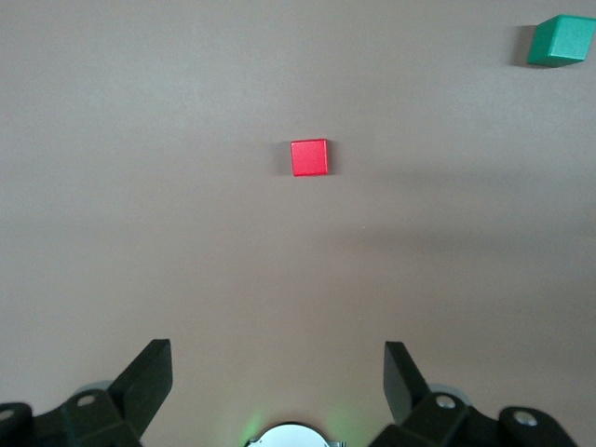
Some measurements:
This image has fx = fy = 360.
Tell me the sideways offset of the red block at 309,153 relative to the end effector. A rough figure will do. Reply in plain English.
The sideways correction needed to align the end effector with the red block at 309,153 is 0.02 m to the right.

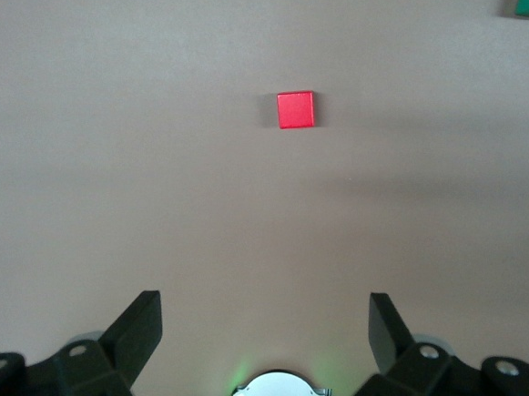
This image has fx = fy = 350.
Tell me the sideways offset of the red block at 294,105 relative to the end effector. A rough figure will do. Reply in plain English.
The sideways correction needed to align the end effector with the red block at 294,105 is 0.02 m to the right.

